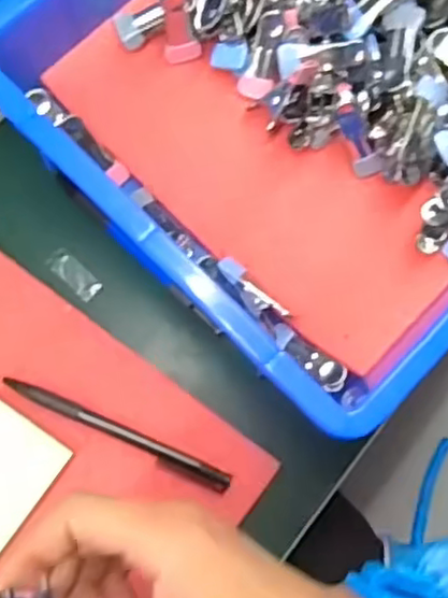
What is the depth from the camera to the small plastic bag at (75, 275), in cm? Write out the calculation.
Edge pixels: (52, 254), (95, 298)
Actual size across the view: about 3.7 cm
Size in pixels = sqrt((95 - 52)^2 + (298 - 254)^2) = 62 px
Focal length: about 720 px
Distance from the camera = focal length * actual size / size in pixels = 720 * 3.7 / 62 = 43.0 cm
